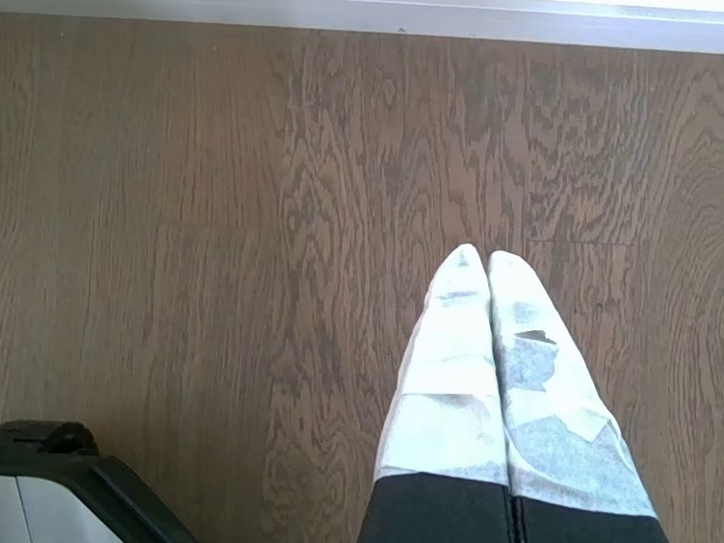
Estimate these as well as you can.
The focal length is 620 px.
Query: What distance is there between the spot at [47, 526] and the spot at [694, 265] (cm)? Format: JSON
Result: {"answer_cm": 62.2}
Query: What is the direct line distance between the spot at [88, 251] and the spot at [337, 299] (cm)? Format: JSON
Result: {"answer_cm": 26.8}
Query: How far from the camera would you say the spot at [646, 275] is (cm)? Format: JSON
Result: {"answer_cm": 63.2}
